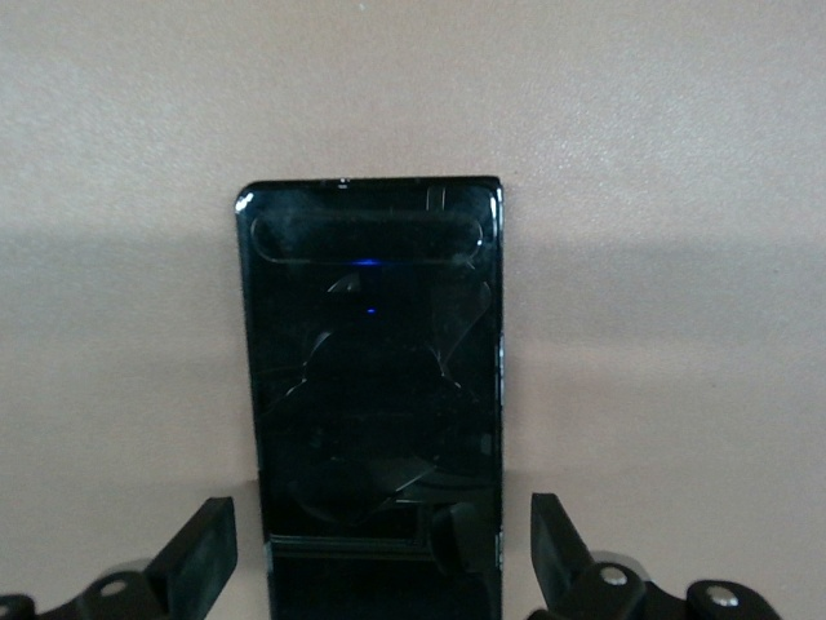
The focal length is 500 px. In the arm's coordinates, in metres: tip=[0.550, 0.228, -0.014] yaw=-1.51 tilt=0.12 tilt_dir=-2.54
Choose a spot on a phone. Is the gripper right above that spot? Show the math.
Phone: at (371, 277)
Going straight down, the gripper lands at: (385, 504)
Error right in the image ≈ -0.001 m
Error up in the image ≈ 0.077 m
Image right, in the arm's axes = (cos(yaw), sin(yaw)) = (cos(-1.51), sin(-1.51)) = (0.061, -0.998)
Image up, in the arm's axes = (-sin(yaw), cos(yaw)) = (0.998, 0.061)
Move = error right × image right + error up × image up = -0.001 × (0.061, -0.998) + 0.077 × (0.998, 0.061) = (0.077, 0.006) m
New position = tip + move = (0.550, 0.228) + (0.077, 0.006) = (0.627, 0.234) m
Length of the move = √(0.077² + 0.006²) = 0.077 m
Lined up (within 0.02 m)? 0.077 ≥ 0.02, so no
